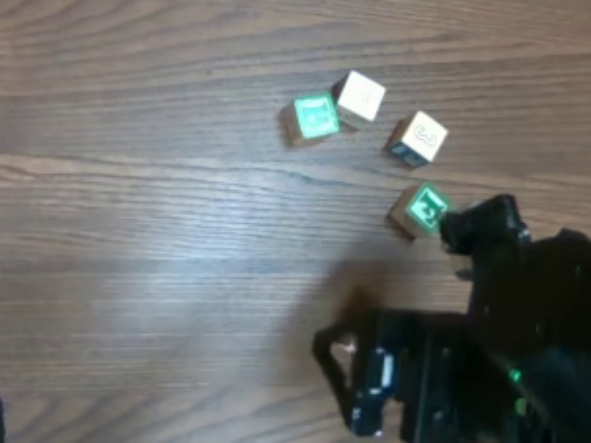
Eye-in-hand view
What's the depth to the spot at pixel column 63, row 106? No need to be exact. 18 inches
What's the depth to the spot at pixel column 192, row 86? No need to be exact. 18 inches
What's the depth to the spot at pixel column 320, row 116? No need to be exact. 18 inches
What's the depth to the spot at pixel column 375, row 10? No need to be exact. 20 inches
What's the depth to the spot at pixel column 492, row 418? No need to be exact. 12 inches
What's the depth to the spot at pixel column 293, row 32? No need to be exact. 19 inches
